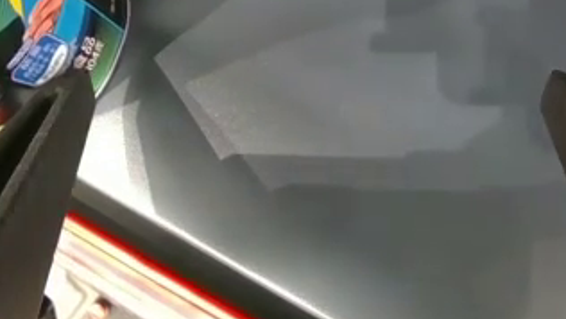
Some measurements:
Depth-wise, which is further back, the point at [33, 165] or the point at [509, 167]? Reply in plain English.
That's the point at [509, 167].

depth of the point at [441, 108]
Reply in plain English.
It's roughly 13.7 cm from the lens.

Depth of the point at [507, 174] from the viewer? Reply in plain English.
Approximately 13.7 cm.

is the point at [255, 217] further away than 10 cm from cam
True or false?
True

Can you tell how far the point at [557, 163] is from the camera? Reply in plain English.
Roughly 13.7 cm from the viewpoint.

how far away is the point at [507, 174] from the point at [33, 165]
Reply in plain English.
Looks like 10.2 cm.

Estimate the true distance between the point at [255, 217] and the point at [117, 187]. Reply in plain English.
Roughly 3.6 cm in a straight line.

